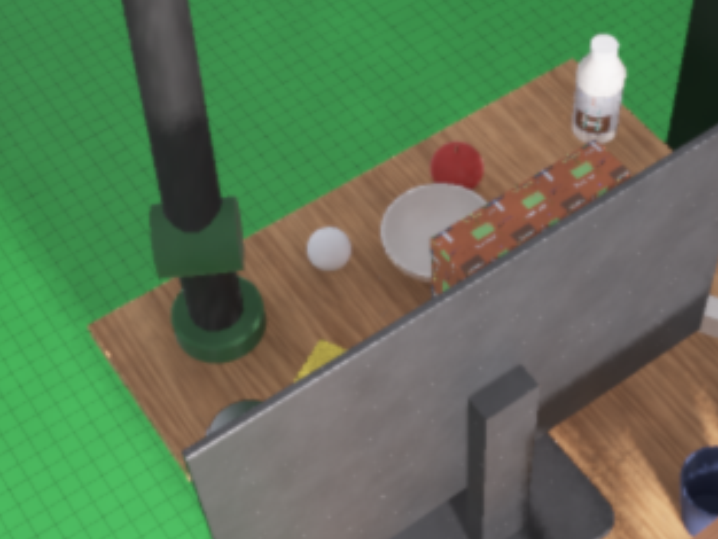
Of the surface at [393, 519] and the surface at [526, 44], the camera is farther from the surface at [526, 44].
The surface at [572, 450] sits 5 ft from the camera.
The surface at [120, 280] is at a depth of 8 ft.
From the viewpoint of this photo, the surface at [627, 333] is 4 ft away.
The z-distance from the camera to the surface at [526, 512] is 4 ft.
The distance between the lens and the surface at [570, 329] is 4 ft.
